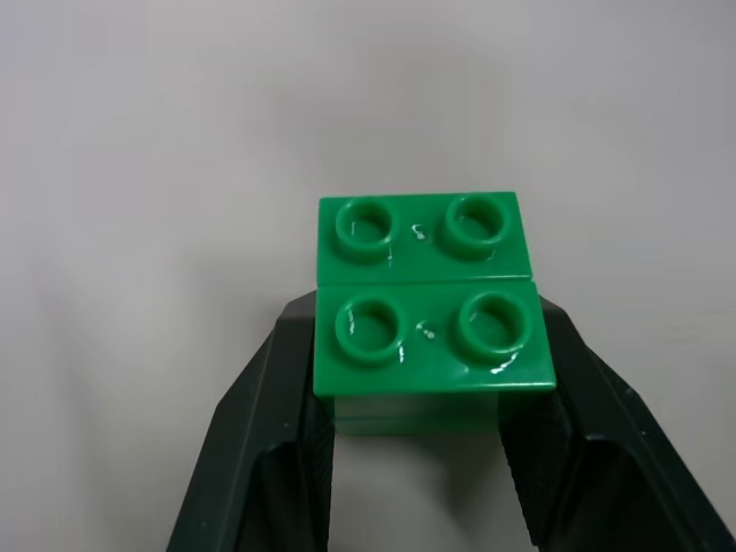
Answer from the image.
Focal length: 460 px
the depth at the point at [428, 464]? Tell me briefly. Answer: It's roughly 3.3 in from the lens.
What is the distance between the camera and the point at [397, 378]? Tell me briefly. Answer: 2.5 in.
Could you estimate how far the point at [654, 449] is from the camera? Tell me briefly. Answer: Close to 2.3 in.
depth from camera for the point at [560, 524]
Tell me briefly. Answer: Approximately 2.6 in.
How far does the point at [337, 320] lie from the point of view of this shot? Tell me briefly. Answer: Roughly 2.6 in.
Find the distance between the point at [378, 357] and the camera. Tell me briefly. Answer: Around 2.5 in.
How far off is the point at [416, 460] from whoever took this picture? Tell me briefly. Answer: Roughly 3.4 in.
